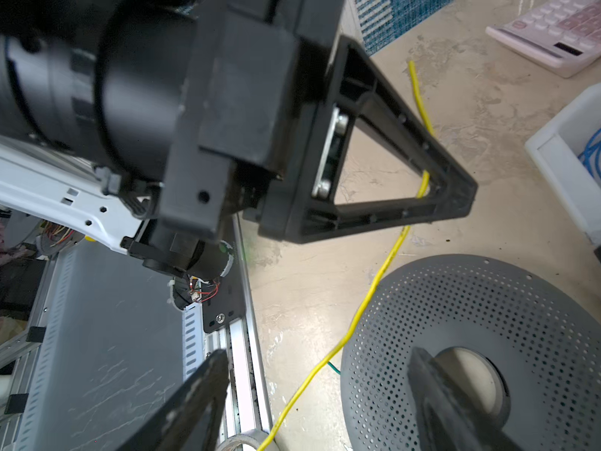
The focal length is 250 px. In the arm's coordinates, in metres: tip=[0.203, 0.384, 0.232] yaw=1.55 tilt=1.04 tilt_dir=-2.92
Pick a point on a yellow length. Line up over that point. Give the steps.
Yellow length: at (319, 367)
Spot straight below the gripper: (384, 374)
Gap right in the image ≈ -0.086 m
Gap up in the image ≈ 0.009 m
Image right, in the arm's axes = (cos(yaw), sin(yaw)) = (cos(1.55), sin(1.55)) = (0.021, 1.000)
Image up, in the arm's axes = (-sin(yaw), cos(yaw)) = (-1.000, 0.021)
Move = gap right × image right + gap up × image up = -0.086 × (0.021, 1.000) + 0.009 × (-1.000, 0.021) = (-0.011, -0.086) m
New position = tip + move = (0.203, 0.384) + (-0.011, -0.086) = (0.192, 0.298) m
Length of the move = √((-0.011)² + (-0.086)²) = 0.087 m
Already lined up (within 0.02 m)? 0.087 ≥ 0.02, so no
